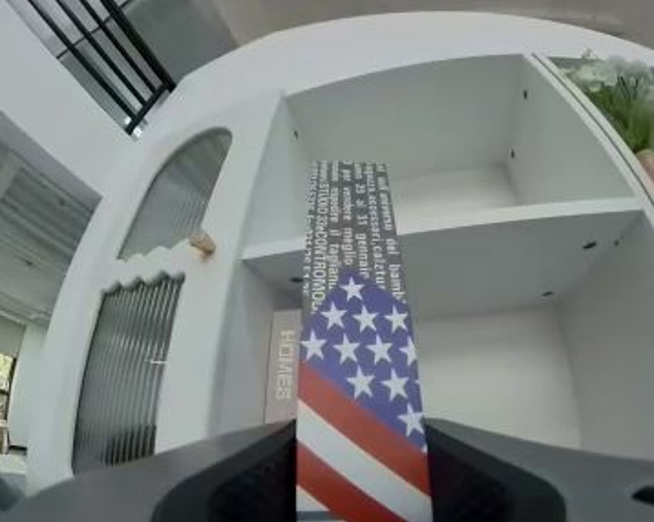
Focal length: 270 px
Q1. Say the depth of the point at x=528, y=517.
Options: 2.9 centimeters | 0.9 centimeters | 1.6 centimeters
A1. 2.9 centimeters

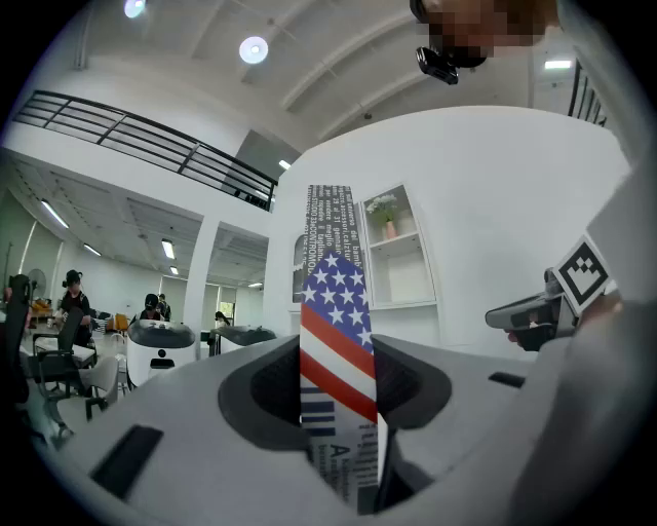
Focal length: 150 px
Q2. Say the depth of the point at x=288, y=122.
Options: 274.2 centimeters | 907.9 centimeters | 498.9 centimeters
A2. 274.2 centimeters

